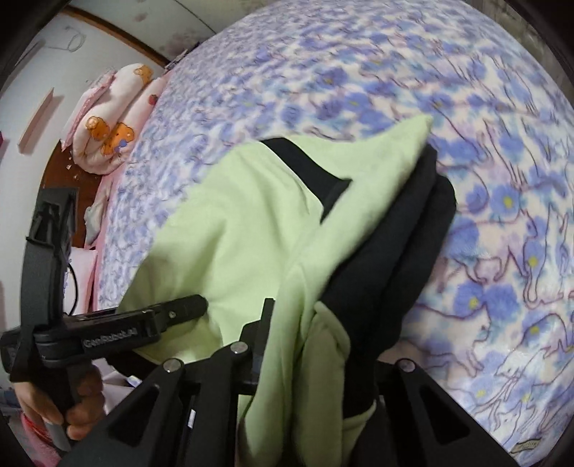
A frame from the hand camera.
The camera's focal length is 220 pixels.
Tell me how far into the scene the spot at column 269, row 93 sits, measured from the camera.
A. 7.7 inches B. 52.0 inches C. 14.6 inches D. 27.5 inches
Answer:
C
Tell me how far into the scene the spot at column 452, row 278 sits, measured from the camera.
A. 1.9 inches B. 7.1 inches C. 3.7 inches
Answer:
B
Tell me how far into the scene the spot at column 306, row 72 sits, measured from the camera.
A. 13.1 inches B. 6.2 inches
Answer:
A
Tell me how far into the scene the spot at column 234, row 97 sits, measured from the camera.
A. 32.8 inches B. 17.1 inches
Answer:
B
Tell me how far into the scene the spot at column 176, row 191 sits, measured from the camera.
A. 9.7 inches B. 5.3 inches C. 17.9 inches
Answer:
C
